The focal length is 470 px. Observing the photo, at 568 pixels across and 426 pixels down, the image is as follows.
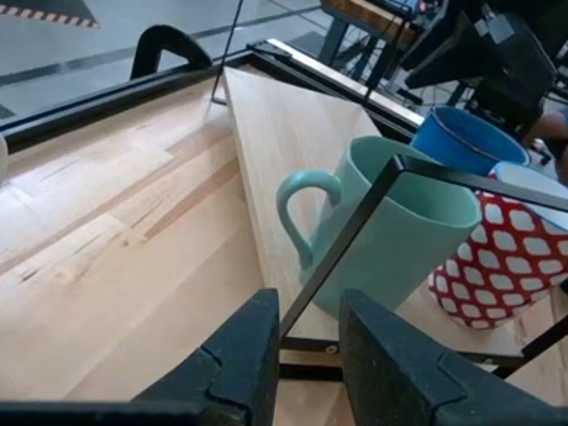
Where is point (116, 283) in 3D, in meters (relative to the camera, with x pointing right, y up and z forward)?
(-0.116, -0.049, 0.322)

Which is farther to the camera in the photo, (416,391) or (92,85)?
(92,85)

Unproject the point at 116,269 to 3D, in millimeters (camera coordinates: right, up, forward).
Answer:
(-120, -40, 333)

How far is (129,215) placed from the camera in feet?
1.247

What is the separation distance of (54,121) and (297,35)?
3.599m

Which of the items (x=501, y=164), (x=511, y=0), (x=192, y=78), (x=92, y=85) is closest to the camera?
(x=501, y=164)

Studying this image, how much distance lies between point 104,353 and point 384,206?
0.185 meters

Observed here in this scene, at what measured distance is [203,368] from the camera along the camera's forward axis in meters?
0.067

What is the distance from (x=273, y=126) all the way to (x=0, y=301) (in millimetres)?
312

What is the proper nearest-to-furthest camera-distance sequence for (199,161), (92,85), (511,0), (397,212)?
(397,212) → (511,0) → (199,161) → (92,85)

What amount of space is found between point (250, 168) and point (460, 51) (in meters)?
0.201

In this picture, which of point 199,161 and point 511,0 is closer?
point 511,0

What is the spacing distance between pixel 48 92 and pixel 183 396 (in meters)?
2.365

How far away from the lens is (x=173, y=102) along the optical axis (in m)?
0.559

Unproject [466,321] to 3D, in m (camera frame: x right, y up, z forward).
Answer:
(0.137, -0.082, 0.356)

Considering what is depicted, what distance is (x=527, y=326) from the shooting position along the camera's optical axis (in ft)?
1.533

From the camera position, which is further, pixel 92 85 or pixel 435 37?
pixel 92 85

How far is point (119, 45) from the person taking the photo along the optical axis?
9.056ft

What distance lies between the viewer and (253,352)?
72 millimetres

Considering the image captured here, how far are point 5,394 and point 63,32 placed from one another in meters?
2.853

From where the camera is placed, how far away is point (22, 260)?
30.8 cm

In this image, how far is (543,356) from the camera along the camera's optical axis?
43.5 cm

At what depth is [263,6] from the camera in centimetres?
412.8
